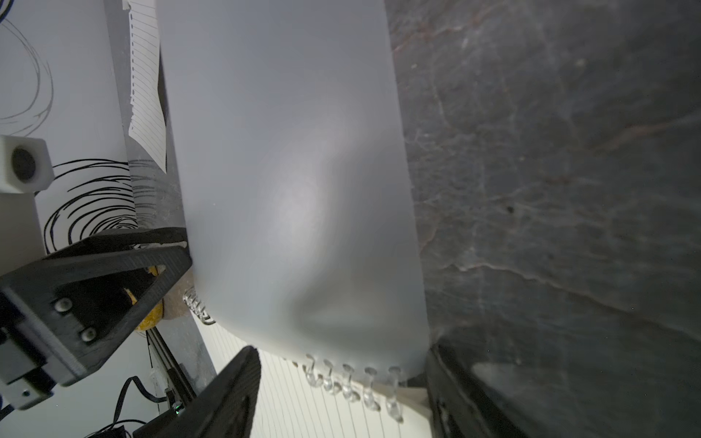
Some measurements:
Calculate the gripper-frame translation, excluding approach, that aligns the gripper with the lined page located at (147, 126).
left: 269 millimetres; up: 42 millimetres
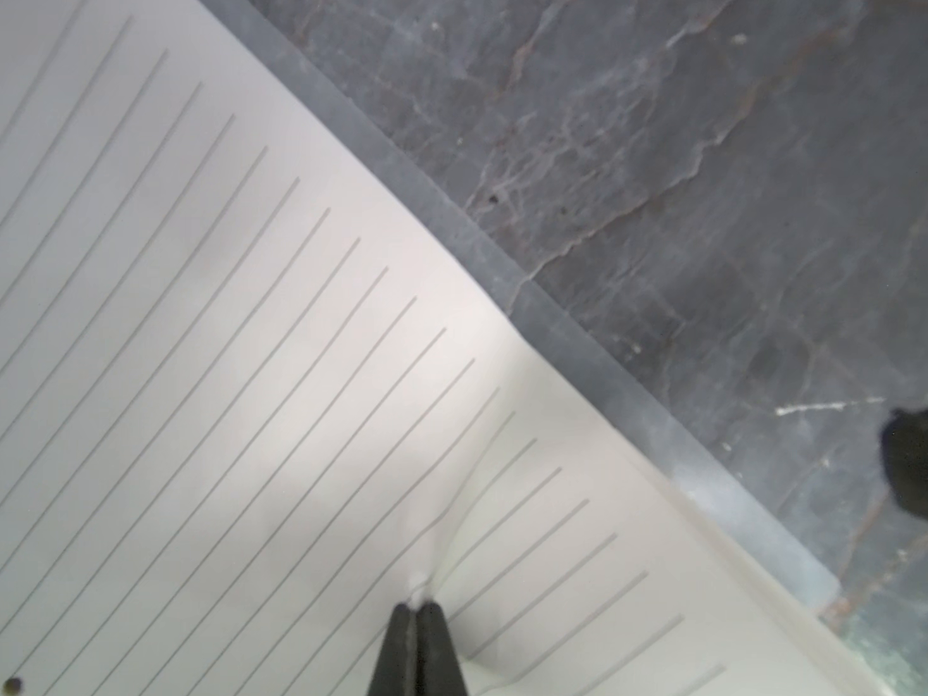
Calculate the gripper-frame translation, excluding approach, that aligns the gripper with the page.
left: 52 millimetres; up: 37 millimetres
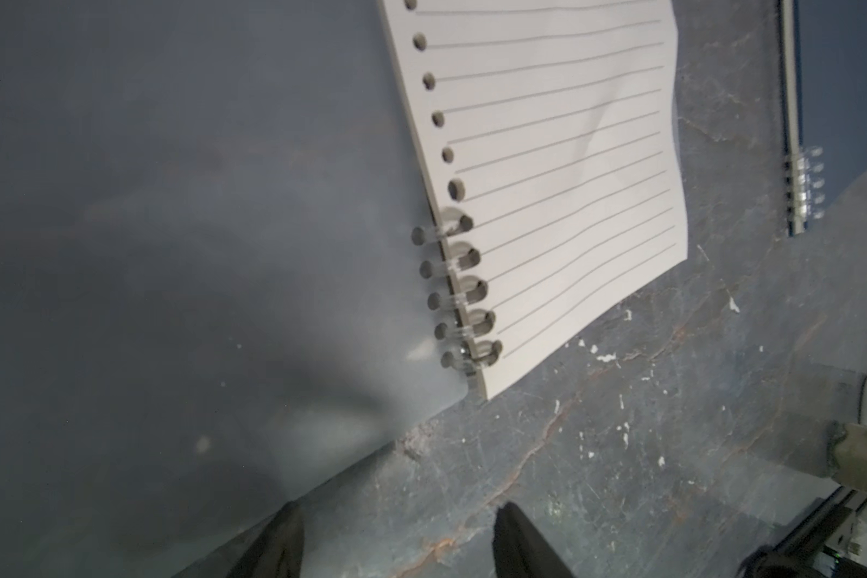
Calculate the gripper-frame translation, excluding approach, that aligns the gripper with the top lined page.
right: 48 millimetres; up: 101 millimetres
